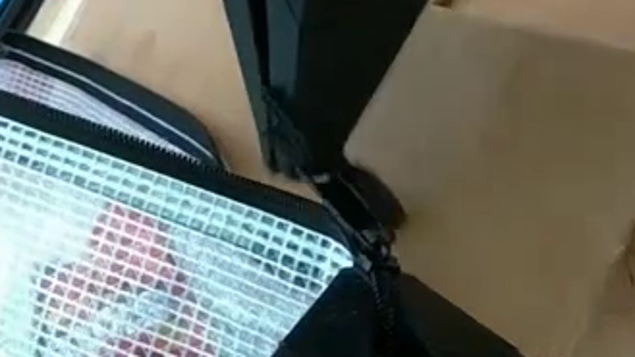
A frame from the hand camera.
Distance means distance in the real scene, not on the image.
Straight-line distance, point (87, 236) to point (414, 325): 8.2 cm.
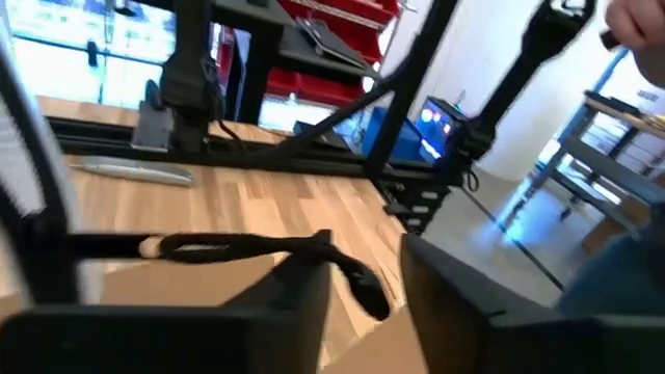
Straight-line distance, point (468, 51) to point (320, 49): 216.6 cm.
